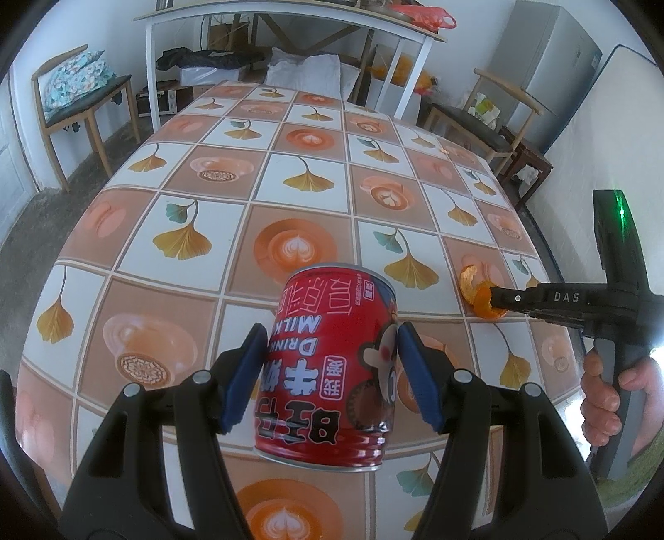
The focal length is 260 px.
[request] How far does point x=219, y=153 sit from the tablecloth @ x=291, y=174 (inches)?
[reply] 3.8
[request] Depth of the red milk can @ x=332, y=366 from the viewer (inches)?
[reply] 3.5
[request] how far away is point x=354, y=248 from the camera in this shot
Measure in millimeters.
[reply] 218
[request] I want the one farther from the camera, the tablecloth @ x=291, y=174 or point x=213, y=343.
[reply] tablecloth @ x=291, y=174
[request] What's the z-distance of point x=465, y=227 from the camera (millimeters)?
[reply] 283
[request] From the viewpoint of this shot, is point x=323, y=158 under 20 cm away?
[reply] no
